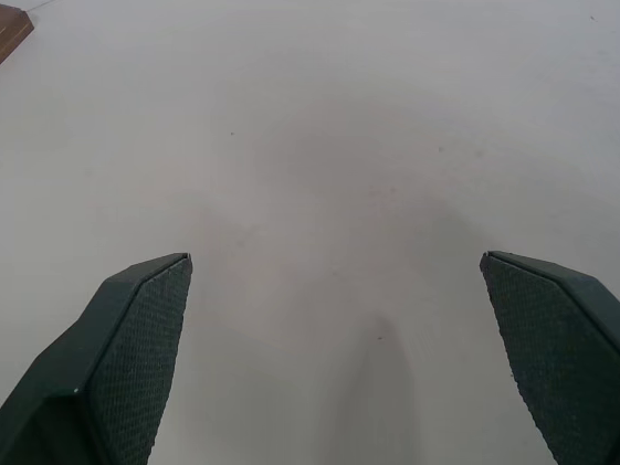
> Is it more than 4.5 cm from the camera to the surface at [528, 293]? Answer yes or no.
yes
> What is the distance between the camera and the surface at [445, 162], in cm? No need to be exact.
16
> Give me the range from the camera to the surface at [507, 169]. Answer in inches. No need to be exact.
6
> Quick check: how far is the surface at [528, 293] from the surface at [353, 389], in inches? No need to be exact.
2
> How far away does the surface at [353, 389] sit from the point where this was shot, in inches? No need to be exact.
5
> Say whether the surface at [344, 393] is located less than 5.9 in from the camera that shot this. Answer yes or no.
yes
